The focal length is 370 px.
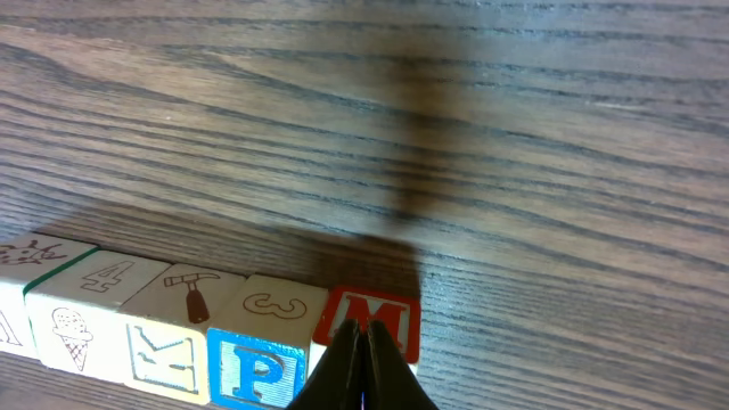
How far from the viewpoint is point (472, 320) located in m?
0.12

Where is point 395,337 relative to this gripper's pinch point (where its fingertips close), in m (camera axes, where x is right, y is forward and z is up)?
(0.010, 0.013, -0.004)

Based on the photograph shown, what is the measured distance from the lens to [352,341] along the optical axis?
0.258 feet

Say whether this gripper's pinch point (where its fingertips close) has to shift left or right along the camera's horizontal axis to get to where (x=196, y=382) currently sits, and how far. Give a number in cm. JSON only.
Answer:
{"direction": "left", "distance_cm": 5.1}

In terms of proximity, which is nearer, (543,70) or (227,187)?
(543,70)

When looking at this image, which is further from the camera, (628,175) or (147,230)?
(147,230)

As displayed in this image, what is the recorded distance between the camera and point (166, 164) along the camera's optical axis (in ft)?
0.40

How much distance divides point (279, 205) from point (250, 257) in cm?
2.4

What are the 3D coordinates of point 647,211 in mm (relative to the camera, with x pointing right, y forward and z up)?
(81, 104, -2)

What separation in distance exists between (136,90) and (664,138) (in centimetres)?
15.3

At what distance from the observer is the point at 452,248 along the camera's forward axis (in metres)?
0.12

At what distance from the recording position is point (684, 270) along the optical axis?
108 mm

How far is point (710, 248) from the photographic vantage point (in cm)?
10.5

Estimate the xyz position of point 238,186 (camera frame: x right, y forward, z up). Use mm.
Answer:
(-40, 121, 6)

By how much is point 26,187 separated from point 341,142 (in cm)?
12.0

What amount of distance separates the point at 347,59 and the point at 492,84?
0.04 metres

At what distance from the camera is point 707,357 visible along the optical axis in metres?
0.12

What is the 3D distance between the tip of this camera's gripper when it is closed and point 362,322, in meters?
0.02

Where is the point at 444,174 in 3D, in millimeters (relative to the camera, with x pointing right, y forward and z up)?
(25, 109, 8)

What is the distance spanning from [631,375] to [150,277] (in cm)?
16.6

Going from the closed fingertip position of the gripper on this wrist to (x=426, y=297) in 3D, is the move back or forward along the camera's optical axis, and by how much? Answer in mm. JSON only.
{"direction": "forward", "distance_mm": 30}

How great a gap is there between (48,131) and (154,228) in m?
0.05

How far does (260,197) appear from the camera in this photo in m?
0.12

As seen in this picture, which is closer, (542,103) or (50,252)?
(542,103)

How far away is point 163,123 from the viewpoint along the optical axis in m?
0.12
